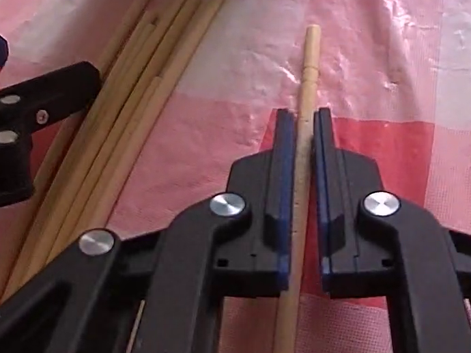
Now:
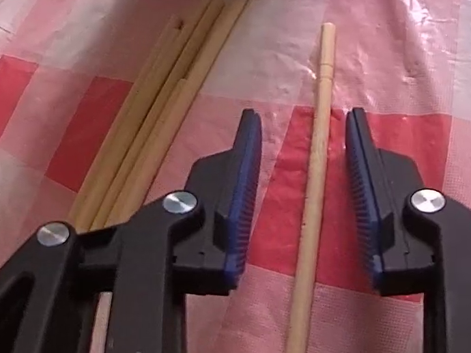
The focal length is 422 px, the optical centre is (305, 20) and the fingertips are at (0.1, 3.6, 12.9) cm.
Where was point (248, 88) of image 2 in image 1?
[224, 88]
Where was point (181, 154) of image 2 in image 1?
[153, 155]
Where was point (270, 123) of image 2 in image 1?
[247, 126]
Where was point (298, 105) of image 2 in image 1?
[276, 108]
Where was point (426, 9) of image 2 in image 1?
[408, 15]
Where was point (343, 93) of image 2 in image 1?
[323, 97]
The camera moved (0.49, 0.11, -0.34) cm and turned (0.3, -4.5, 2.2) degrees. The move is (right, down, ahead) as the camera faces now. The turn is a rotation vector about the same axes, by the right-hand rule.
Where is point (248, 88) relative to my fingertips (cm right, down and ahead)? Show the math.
In image 1: (224, 88)
Lens distortion: small
Without the rotation = (224, 88) rotated by (-0.3, 4.5, -2.2) degrees = (261, 92)
Parallax in x = 261 - 248 = 13 px
Pixels from centre = 261 - 305 = -44 px
Depth = (focal length × move right - pixels from centre × move ahead) / parallax = (422 × 0.49 - (-44) × (-0.34)) / 13 = (206.78 - 14.96) / 13 = 191.82 / 13 = 14.8 cm
Right of the camera = (x - centre x) × depth / focal length = (248 - 305) × 14.8 / 422 = -2.0 cm
Down from the camera = (y - centre y) × depth / focal length = (88 - 20) × 14.8 / 422 = 2.4 cm
Offset = (right, down, depth) - fingertips = (-2.0, 2.4, 14.8) - (0.1, 3.6, 12.9) = (-2.1, -1.2, 1.9) cm
If I closed now, would that point be between the fingertips? no
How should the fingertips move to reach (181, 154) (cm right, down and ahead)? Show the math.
In image 1: (153, 155)
Lens distortion: too large to triangulate
Estimated depth ≈ 14.4 cm
Right of the camera ≈ -4.5 cm
Down from the camera ≈ 4.9 cm
Offset = (right, down, depth) - fingertips = (-4.5, 4.9, 14.4) - (0.1, 3.6, 12.9) = (-4.6, 1.3, 1.5) cm
If I closed now, would that point be between the fingertips? maybe
